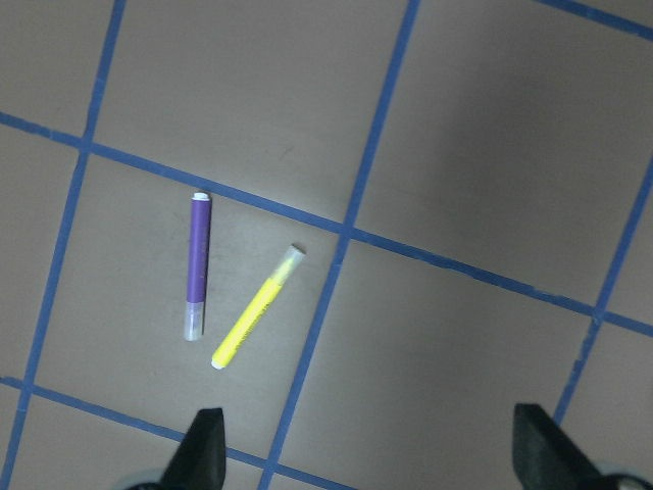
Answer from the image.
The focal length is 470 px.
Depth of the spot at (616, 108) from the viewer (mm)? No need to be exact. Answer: 423 millimeters
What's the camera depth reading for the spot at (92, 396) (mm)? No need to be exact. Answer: 461 millimeters
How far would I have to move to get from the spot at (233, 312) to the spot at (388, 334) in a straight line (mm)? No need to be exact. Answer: 149 millimeters
